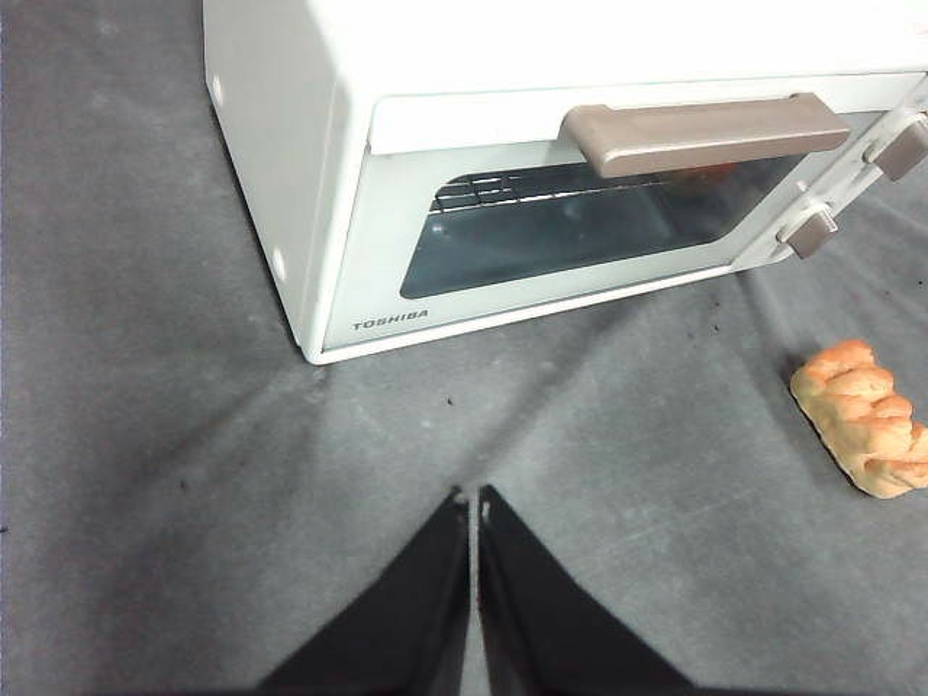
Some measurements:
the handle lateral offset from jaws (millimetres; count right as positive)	67
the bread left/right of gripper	right
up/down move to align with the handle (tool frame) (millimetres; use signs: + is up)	59
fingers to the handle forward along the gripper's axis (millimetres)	138
